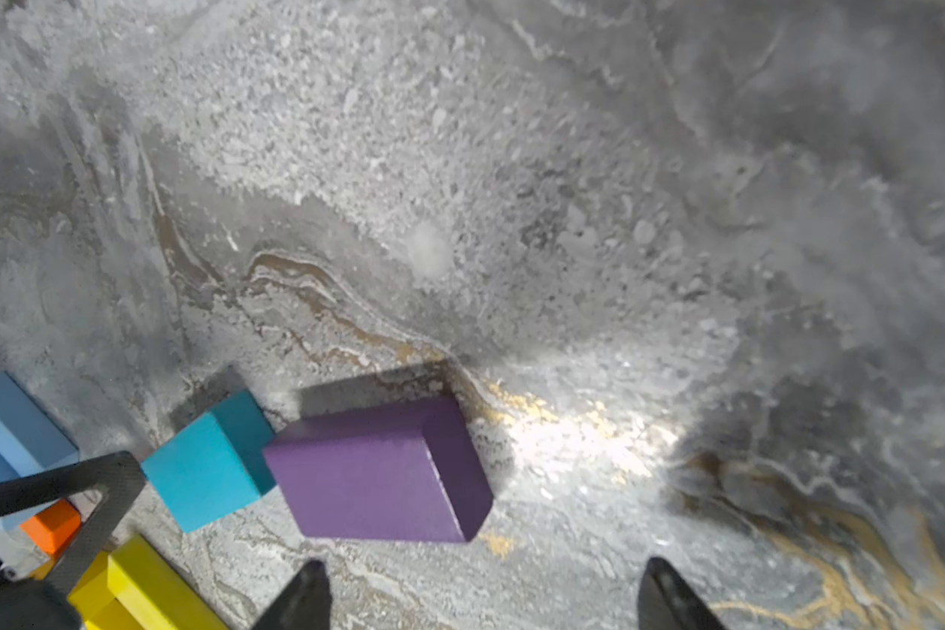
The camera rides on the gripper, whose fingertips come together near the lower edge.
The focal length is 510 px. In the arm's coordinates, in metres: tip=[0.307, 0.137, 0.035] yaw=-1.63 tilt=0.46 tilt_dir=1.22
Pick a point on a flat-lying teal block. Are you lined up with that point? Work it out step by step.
Flat-lying teal block: pixel (207, 473)
Going straight down, the gripper lands at: (549, 488)
Offset right in the picture ~ -0.109 m
Offset up in the picture ~ -0.021 m (measured parallel to the ground, though from here the point appears above the landing spot)
Picture right, in the arm's axes = (cos(yaw), sin(yaw)) = (cos(-1.63), sin(-1.63)) = (-0.059, -0.998)
Picture up, in the arm's axes = (-sin(yaw), cos(yaw)) = (0.998, -0.059)
Move = offset right * picture right + offset up * picture up = -0.109 * (-0.059, -0.998) + (-0.021) * (0.998, -0.059) = (-0.015, 0.110) m
Target = tip + move = (0.307, 0.137) + (-0.015, 0.110) = (0.292, 0.247) m
Distance to move = sqrt((-0.015)**2 + 0.110**2) = 0.111 m
Lined up (within 0.02 m)? 0.111 >= 0.02, so no
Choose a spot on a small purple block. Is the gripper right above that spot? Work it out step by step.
Small purple block: pixel (378, 473)
Going straight down, the gripper lands at: (549, 488)
Offset right in the picture ~ -0.038 m
Offset up in the picture ~ 0.003 m
Picture right, in the arm's axes = (cos(yaw), sin(yaw)) = (cos(-1.63), sin(-1.63)) = (-0.059, -0.998)
Picture up, in the arm's axes = (-sin(yaw), cos(yaw)) = (0.998, -0.059)
Move = offset right * picture right + offset up * picture up = -0.038 * (-0.059, -0.998) + 0.003 * (0.998, -0.059) = (0.005, 0.038) m
Target = tip + move = (0.307, 0.137) + (0.005, 0.038) = (0.312, 0.175) m
Distance to move = sqrt(0.005**2 + 0.038**2) = 0.038 m
Lined up (within 0.02 m)? 0.038 >= 0.02, so no
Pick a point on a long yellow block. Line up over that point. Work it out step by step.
Long yellow block: pixel (183, 623)
Going straight down, the gripper lands at: (549, 488)
Offset right in the picture ~ -0.165 m
Offset up in the picture ~ -0.121 m
Picture right, in the arm's axes = (cos(yaw), sin(yaw)) = (cos(-1.63), sin(-1.63)) = (-0.059, -0.998)
Picture up, in the arm's axes = (-sin(yaw), cos(yaw)) = (0.998, -0.059)
Move = offset right * picture right + offset up * picture up = -0.165 * (-0.059, -0.998) + (-0.121) * (0.998, -0.059) = (-0.111, 0.172) m
Target = tip + move = (0.307, 0.137) + (-0.111, 0.172) = (0.196, 0.309) m
Distance to move = sqrt((-0.111)**2 + 0.172**2) = 0.205 m
Lined up before moving (within 0.02 m)? 0.205 >= 0.02, so no
